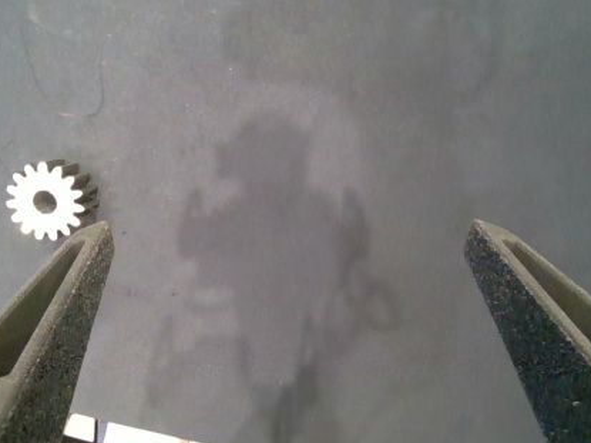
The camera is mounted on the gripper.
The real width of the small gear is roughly 0.054 m.
